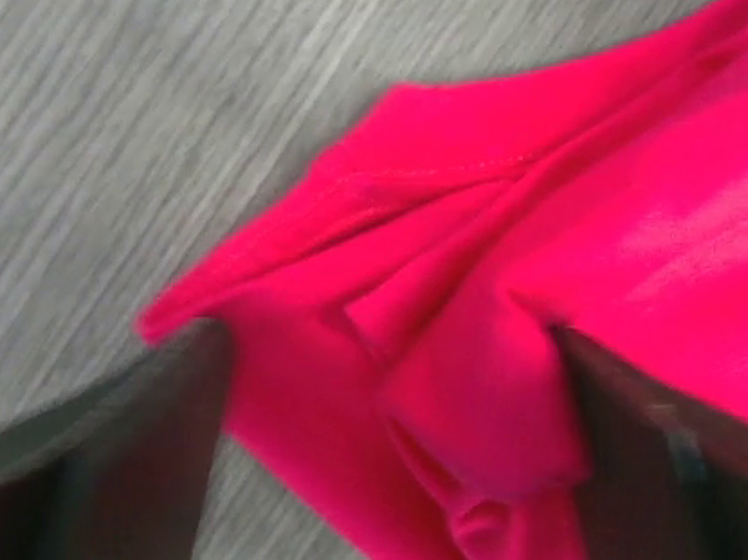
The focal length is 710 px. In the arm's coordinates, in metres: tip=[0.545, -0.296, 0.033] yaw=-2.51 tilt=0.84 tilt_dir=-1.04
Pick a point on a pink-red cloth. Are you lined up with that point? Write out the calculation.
Pink-red cloth: pixel (732, 193)
Spot straight below the gripper: (387, 337)
Error right in the picture ≈ 0.057 m
Error up in the picture ≈ 0.029 m
Picture right, in the arm's axes = (cos(yaw), sin(yaw)) = (cos(-2.51), sin(-2.51)) = (-0.807, -0.590)
Picture up, in the arm's axes = (-sin(yaw), cos(yaw)) = (0.590, -0.807)
Move = error right × picture right + error up × picture up = 0.057 × (-0.807, -0.590) + 0.029 × (0.590, -0.807) = (-0.029, -0.057) m
Target = tip + move = (0.545, -0.296) + (-0.029, -0.057) = (0.516, -0.353) m
Length of the move = √((-0.029)² + (-0.057)²) = 0.064 m
Lined up (within 0.02 m)? 0.064 ≥ 0.02, so no
